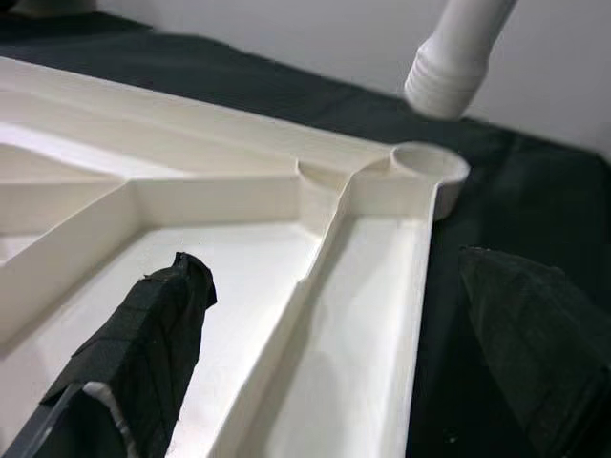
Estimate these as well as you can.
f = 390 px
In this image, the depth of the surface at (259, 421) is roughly 141 mm.
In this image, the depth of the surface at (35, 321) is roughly 177 mm.
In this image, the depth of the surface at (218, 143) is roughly 324 mm.
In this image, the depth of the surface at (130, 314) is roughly 70 mm.
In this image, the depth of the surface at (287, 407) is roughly 147 mm.
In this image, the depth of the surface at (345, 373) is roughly 161 mm.
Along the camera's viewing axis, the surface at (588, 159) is 436 mm out.
